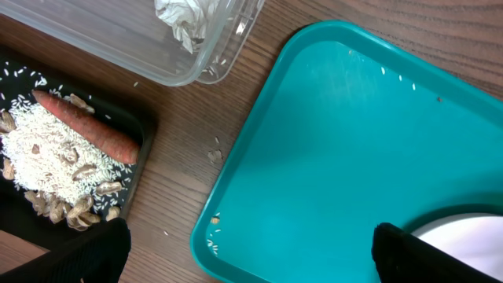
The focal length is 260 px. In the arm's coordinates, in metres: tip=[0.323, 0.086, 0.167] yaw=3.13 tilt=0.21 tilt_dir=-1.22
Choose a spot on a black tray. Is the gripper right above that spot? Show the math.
Black tray: at (28, 226)
Going straight down, the gripper lands at: (264, 131)
Gap right in the image: about -0.283 m
Gap up in the image: about -0.122 m
Image right, in the arm's axes = (cos(yaw), sin(yaw)) = (cos(3.13), sin(3.13)) = (-1.000, 0.012)
Image up, in the arm's axes = (-sin(yaw), cos(yaw)) = (-0.012, -1.000)
Move = gap right * image right + gap up * image up = -0.283 * (-1.000, 0.012) + (-0.122) * (-0.012, -1.000) = (0.284, 0.119) m
Target = tip + move = (0.323, 0.086) + (0.284, 0.119) = (0.607, 0.205) m
Length of the move = sqrt(0.284^2 + 0.119^2) = 0.308 m
Lined up (within 0.02 m)? 0.308 >= 0.02, so no
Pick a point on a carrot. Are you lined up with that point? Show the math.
Carrot: at (108, 140)
Going straight down, the gripper lands at: (264, 131)
Gap right in the image: about -0.153 m
Gap up in the image: about -0.007 m
Image right, in the arm's axes = (cos(yaw), sin(yaw)) = (cos(3.13), sin(3.13)) = (-1.000, 0.012)
Image up, in the arm's axes = (-sin(yaw), cos(yaw)) = (-0.012, -1.000)
Move = gap right * image right + gap up * image up = -0.153 * (-1.000, 0.012) + (-0.007) * (-0.012, -1.000) = (0.153, 0.005) m
Target = tip + move = (0.323, 0.086) + (0.153, 0.005) = (0.476, 0.091) m
Length of the move = sqrt(0.153^2 + 0.005^2) = 0.153 m
Lined up (within 0.02 m)? 0.153 >= 0.02, so no
